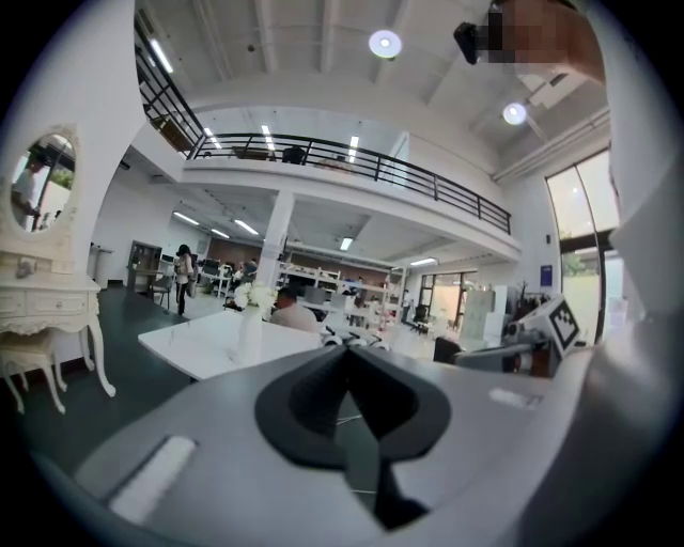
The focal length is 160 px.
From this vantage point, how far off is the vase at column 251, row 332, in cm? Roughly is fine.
about 52 centimeters
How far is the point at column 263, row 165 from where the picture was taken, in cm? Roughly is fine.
about 220 centimeters
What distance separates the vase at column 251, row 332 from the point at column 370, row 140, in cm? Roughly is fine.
about 658 centimeters
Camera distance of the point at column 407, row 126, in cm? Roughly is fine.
about 301 centimeters
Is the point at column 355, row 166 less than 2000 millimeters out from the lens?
no
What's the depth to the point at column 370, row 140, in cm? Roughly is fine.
about 481 centimeters
